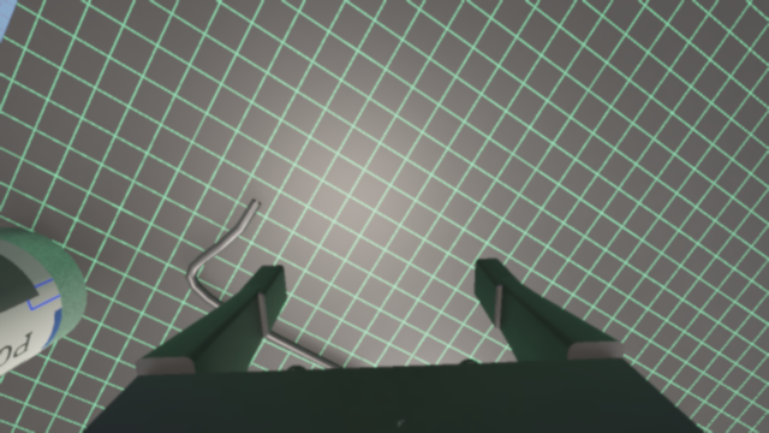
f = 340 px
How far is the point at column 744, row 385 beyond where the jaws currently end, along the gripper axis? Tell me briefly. 5.4 cm in the pointing direction.
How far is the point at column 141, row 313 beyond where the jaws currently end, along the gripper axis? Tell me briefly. 3.7 cm in the pointing direction.
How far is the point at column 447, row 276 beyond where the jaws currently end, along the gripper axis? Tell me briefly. 4.6 cm in the pointing direction.
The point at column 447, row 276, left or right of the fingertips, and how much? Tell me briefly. 3.8 cm right, roughly.
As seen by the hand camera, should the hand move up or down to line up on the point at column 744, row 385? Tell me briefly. Down, in its own frame.
